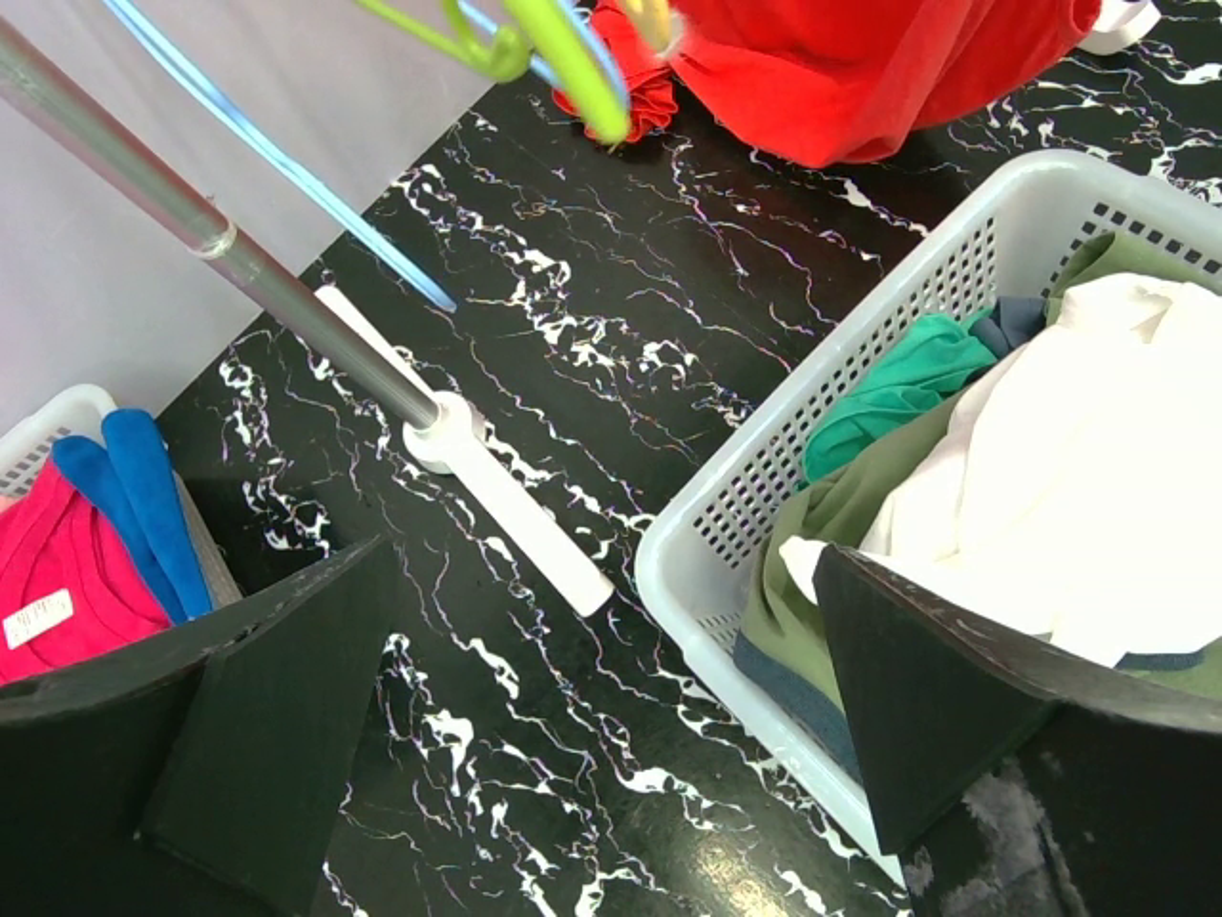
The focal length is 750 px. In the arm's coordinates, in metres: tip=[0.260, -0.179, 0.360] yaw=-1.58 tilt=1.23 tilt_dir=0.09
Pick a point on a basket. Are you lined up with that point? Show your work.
Basket: at (1007, 239)
Where the gripper would land if lowered vertically: (735, 666)
Offset right in the image ≈ 0.168 m
Offset up in the image ≈ 0.247 m
Image right, in the arm's axes = (cos(yaw), sin(yaw)) = (cos(-1.58), sin(-1.58)) = (-0.009, -1.000)
Image up, in the arm's axes = (-sin(yaw), cos(yaw)) = (1.000, -0.009)
Move = offset right × image right + offset up × image up = 0.168 × (-0.009, -1.000) + 0.247 × (1.000, -0.009) = (0.245, -0.170) m
New position = tip + move = (0.260, -0.179) + (0.245, -0.170) = (0.505, -0.349) m
Distance to move = √(0.245² + (-0.170)²) = 0.298 m
Lined up (within 0.02 m)? 0.298 ≥ 0.02, so no
